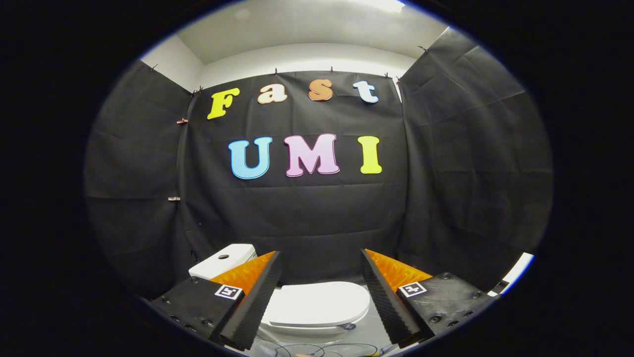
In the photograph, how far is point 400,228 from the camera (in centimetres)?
114.3

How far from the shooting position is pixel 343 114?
1172 mm

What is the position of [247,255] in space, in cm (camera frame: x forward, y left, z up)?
(55.1, 29.4, -32.6)

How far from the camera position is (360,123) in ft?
3.851

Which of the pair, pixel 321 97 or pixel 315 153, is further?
pixel 321 97

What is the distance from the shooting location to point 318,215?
101.9cm

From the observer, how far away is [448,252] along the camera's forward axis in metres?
0.698

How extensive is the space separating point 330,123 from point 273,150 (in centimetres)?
48.5

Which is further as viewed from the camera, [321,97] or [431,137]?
[321,97]

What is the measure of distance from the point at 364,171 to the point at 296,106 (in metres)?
0.782

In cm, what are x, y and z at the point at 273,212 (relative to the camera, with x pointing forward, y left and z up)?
(97.9, 29.7, -19.7)

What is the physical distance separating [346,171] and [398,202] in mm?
487

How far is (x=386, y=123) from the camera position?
1200 millimetres

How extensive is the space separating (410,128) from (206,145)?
1.658m

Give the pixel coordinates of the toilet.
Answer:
(317,305)

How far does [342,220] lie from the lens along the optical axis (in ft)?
3.422

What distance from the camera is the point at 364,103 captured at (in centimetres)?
122.6
